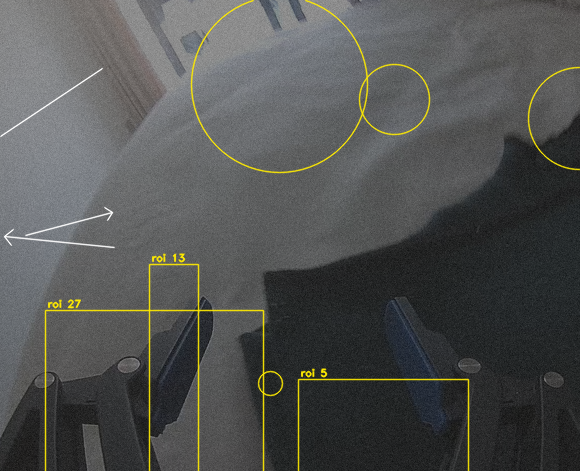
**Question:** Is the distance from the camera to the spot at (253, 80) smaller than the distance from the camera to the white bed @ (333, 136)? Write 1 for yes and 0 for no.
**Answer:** 0

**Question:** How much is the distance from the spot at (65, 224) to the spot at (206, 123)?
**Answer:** 113 cm

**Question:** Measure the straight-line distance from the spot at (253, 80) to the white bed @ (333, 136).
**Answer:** 38 cm

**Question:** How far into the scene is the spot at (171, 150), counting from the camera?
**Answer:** 46 cm

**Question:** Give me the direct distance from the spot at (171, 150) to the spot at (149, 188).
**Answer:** 10 cm

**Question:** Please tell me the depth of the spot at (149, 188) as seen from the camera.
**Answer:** 39 cm

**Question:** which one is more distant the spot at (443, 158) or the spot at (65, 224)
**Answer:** the spot at (65, 224)

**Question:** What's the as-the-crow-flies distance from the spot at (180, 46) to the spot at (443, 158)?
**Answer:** 239 cm

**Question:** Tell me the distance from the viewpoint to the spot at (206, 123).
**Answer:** 49 cm

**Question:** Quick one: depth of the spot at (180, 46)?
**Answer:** 198 cm

